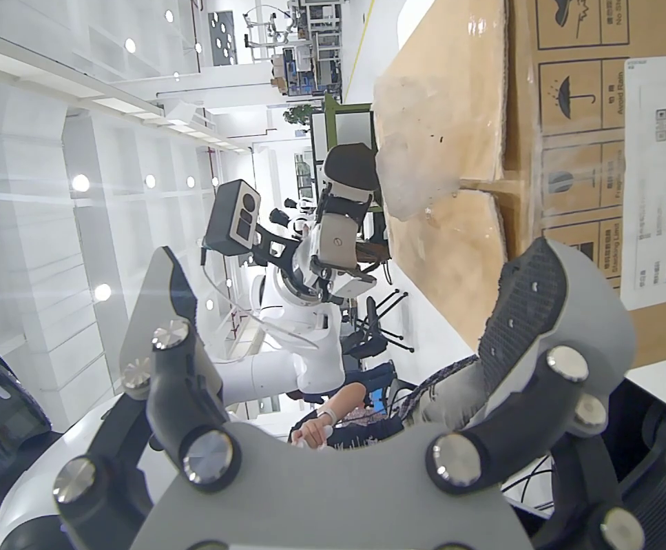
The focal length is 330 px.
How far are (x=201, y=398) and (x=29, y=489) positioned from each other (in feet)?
1.780

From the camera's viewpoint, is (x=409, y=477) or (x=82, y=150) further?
(x=82, y=150)

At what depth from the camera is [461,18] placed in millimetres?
170

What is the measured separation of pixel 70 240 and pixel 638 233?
6.022 meters

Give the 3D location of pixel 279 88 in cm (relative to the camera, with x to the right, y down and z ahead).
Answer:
(-108.3, -359.1, 601.7)

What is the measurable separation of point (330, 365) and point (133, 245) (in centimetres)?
605.1

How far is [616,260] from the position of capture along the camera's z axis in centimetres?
16.5

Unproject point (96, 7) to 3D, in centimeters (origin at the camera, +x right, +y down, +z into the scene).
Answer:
(-355.6, -392.6, 431.3)

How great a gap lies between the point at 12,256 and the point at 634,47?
5.712 metres

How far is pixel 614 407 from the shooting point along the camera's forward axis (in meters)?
0.642

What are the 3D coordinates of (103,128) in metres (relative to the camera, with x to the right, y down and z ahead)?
(-3.720, -2.325, 5.058)

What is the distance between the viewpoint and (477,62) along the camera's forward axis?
0.532 ft

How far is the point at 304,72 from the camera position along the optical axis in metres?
5.946

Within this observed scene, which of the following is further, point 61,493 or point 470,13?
point 470,13

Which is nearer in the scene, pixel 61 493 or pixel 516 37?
pixel 61 493

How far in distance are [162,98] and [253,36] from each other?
7.432 feet

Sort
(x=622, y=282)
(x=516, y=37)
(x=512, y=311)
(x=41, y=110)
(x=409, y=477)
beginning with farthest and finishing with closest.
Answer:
(x=41, y=110), (x=622, y=282), (x=516, y=37), (x=512, y=311), (x=409, y=477)

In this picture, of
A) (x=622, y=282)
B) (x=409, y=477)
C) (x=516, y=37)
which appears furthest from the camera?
(x=622, y=282)

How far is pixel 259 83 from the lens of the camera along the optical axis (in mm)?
5936

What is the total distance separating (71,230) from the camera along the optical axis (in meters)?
4.722

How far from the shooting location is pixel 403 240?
0.395m

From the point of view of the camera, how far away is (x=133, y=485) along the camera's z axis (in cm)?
7.6

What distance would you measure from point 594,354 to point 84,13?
6.610m
